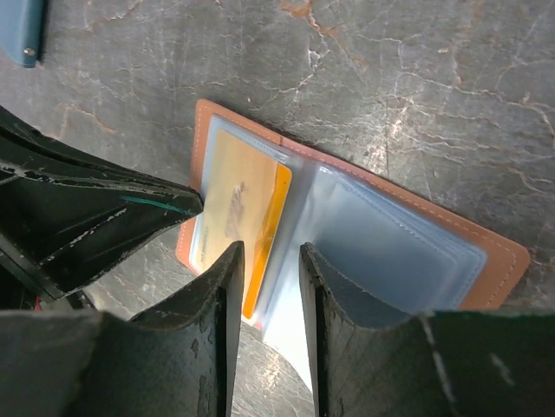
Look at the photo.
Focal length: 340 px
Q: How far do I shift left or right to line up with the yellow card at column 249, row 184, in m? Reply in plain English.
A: 0.010m left, roughly.
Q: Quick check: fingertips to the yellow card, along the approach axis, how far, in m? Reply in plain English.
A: 0.031m.
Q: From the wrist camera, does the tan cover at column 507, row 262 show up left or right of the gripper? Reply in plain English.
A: right
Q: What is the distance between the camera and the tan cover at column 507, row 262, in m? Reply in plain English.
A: Close to 0.112m.
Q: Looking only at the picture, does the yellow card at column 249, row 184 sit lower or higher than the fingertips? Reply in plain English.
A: In the picture, the yellow card at column 249, row 184 appears higher than the fingertips.
